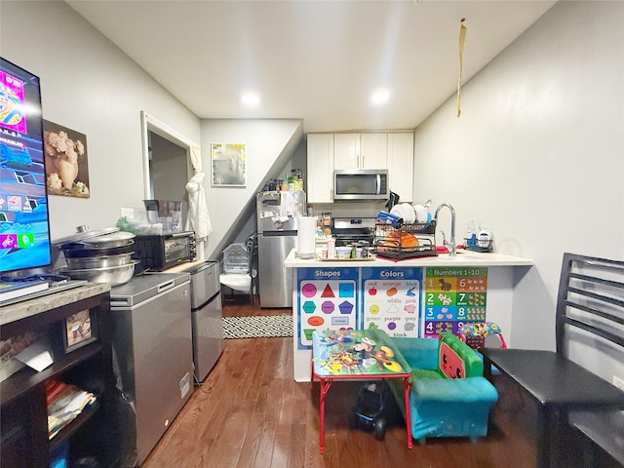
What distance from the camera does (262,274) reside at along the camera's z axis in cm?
324

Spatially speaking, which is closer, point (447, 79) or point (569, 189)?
point (569, 189)

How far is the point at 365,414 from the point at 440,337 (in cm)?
69

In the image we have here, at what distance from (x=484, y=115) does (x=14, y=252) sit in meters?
2.98

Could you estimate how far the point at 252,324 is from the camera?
2771 millimetres

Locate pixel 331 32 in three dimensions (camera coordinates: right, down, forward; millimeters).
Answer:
(130, -1314, 1646)

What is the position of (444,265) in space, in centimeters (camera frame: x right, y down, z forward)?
(84, 20, 161)

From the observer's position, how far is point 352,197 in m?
3.49

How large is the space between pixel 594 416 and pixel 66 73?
2.96 metres

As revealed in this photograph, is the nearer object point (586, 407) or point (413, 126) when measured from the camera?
point (586, 407)

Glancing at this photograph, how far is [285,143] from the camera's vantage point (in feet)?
10.4

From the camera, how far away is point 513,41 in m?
1.76

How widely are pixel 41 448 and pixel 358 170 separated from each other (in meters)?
3.46

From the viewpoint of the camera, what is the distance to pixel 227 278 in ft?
10.6

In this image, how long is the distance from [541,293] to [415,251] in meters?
0.78

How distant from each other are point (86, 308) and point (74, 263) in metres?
0.38

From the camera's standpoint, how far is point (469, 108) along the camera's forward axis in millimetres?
2279

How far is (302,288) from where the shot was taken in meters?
1.71

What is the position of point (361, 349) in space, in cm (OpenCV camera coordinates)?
(27, 63, 138)

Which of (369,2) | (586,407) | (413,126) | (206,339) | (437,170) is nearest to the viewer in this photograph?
(586,407)

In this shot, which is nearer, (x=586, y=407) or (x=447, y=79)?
(x=586, y=407)

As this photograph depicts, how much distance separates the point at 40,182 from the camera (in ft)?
3.38

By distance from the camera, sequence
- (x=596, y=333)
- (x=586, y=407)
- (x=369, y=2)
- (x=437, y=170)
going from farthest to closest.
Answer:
(x=437, y=170), (x=369, y=2), (x=596, y=333), (x=586, y=407)
